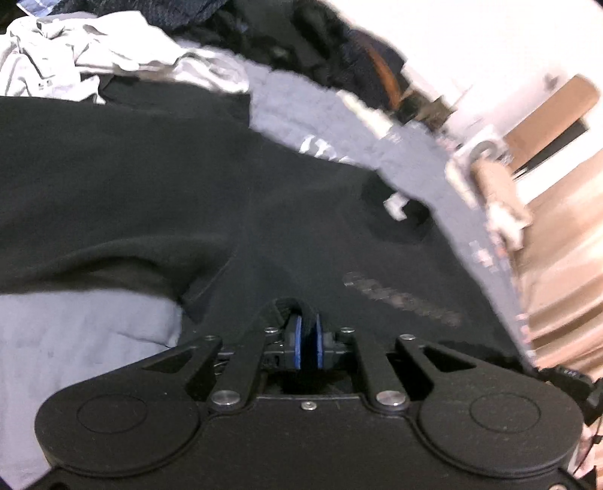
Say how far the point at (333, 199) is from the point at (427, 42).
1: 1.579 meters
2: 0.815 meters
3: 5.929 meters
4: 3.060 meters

1

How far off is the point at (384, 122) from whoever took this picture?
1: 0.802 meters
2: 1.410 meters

1

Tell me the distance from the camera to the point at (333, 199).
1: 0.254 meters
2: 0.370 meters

2

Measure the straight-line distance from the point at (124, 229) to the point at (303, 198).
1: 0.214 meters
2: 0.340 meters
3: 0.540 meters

1

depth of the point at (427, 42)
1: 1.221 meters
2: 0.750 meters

1

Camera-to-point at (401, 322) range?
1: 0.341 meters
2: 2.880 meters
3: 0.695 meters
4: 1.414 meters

1

